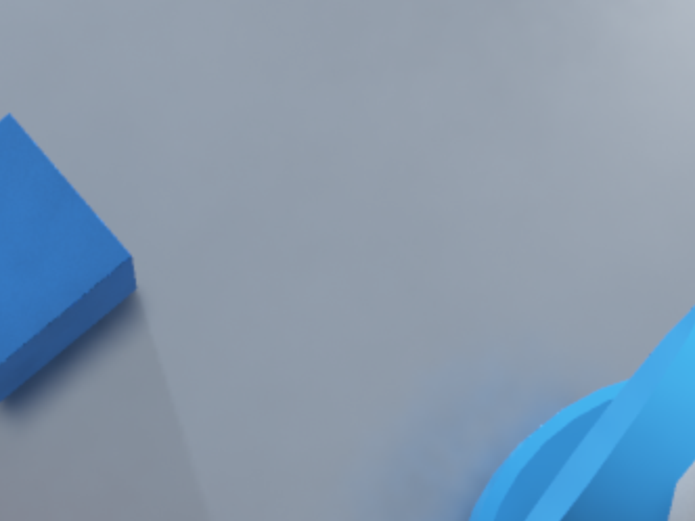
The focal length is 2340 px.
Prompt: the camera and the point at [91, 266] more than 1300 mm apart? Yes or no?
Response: No.

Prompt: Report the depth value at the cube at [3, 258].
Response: 648 mm.

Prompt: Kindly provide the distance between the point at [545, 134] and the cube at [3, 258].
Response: 176 mm.

